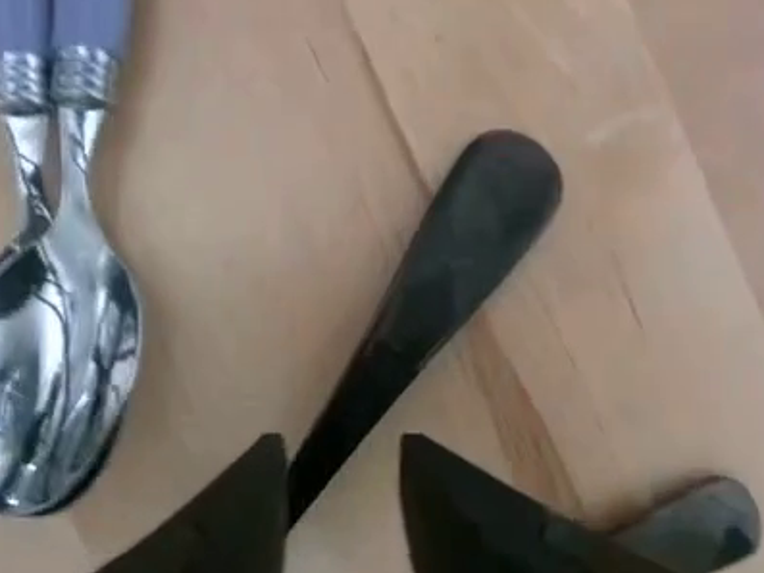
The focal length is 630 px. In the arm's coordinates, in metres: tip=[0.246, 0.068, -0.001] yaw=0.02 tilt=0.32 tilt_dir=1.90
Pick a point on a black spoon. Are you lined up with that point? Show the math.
Black spoon: at (422, 298)
Where the gripper would land: (355, 449)
Offset right in the image ≈ 0.011 m
Offset up in the image ≈ 0.027 m
Image right, in the arm's axes = (cos(yaw), sin(yaw)) = (cos(0.02), sin(0.02)) = (1.000, 0.020)
Image up, in the arm's axes = (-sin(yaw), cos(yaw)) = (-0.020, 1.000)
Move = offset right × image right + offset up × image up = 0.011 × (1.000, 0.020) + 0.027 × (-0.020, 1.000) = (0.010, 0.027) m
Target = tip + move = (0.246, 0.068) + (0.010, 0.027) = (0.256, 0.095) m
Distance to move = √(0.010² + 0.027²) = 0.029 m
Lined up (within 0.02 m)? 0.029 ≥ 0.02, so no
